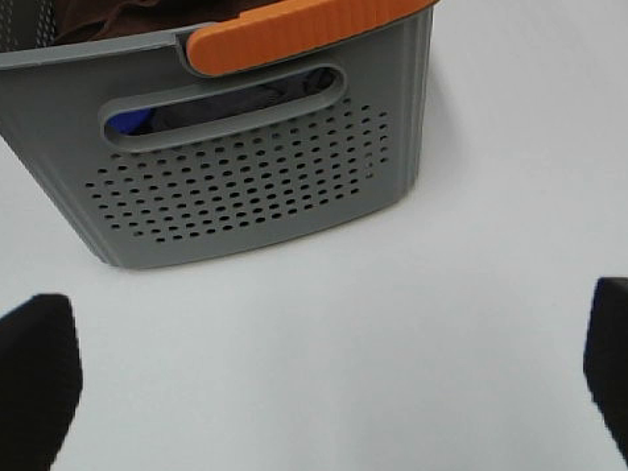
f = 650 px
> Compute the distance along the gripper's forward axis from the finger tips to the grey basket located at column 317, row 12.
18.7 cm
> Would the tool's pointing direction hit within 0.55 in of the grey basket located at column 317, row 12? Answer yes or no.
no
